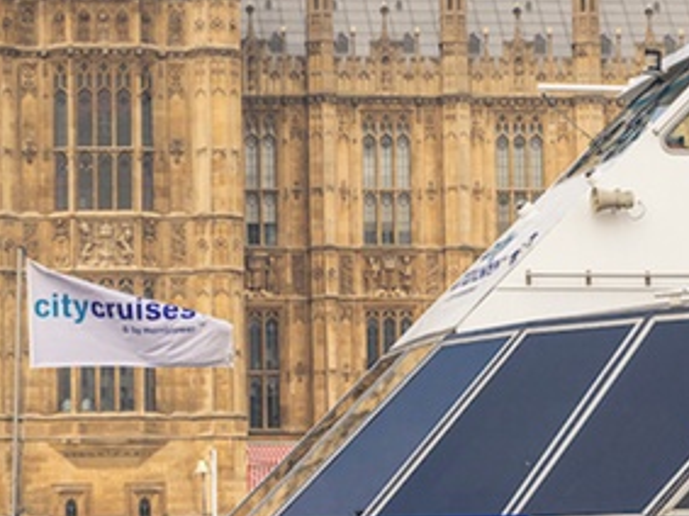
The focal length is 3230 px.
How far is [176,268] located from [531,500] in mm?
46084

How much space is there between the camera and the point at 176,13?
249ft

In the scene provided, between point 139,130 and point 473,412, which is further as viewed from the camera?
point 139,130

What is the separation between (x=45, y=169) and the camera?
7515 centimetres

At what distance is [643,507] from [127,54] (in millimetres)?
47641

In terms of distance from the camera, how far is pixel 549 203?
33866 mm

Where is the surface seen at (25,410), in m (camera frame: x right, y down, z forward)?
(-7.39, 3.53, 74.74)

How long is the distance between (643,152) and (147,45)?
4422 centimetres

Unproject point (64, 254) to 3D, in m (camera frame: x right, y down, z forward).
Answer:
(-6.49, -0.08, 74.78)

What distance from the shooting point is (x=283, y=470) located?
33872 mm

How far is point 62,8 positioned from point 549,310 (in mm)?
44415

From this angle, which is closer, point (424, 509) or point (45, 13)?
point (424, 509)

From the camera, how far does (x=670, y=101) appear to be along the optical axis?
1287 inches

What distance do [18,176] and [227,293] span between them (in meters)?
5.62

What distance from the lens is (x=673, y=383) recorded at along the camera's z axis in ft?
98.0

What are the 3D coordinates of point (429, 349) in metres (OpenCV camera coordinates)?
(0.86, 0.92, 32.80)

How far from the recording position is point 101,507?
245 feet

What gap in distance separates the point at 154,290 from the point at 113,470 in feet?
14.1

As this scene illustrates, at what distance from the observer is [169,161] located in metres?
75.8

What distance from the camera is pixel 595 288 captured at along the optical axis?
1272 inches

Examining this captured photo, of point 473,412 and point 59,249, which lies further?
point 59,249
